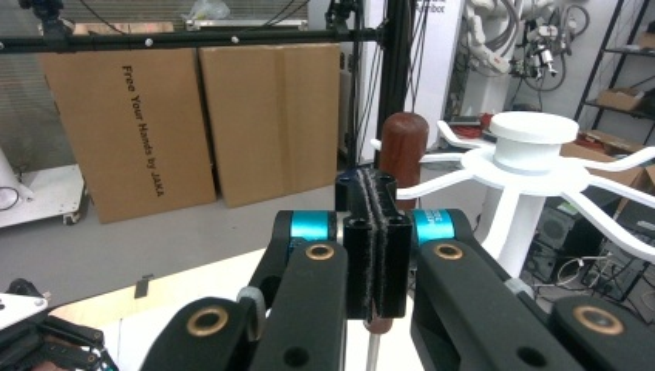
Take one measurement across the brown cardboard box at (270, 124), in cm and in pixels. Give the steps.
True size ≈ 73.4 cm
Edge pixels: (211, 128), (336, 121)
Size in the image = √((336 − 211)² + (128 − 121)²) = 125 px
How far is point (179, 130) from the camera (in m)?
1.77
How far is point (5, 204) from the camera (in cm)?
179.8
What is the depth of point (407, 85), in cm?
134.9
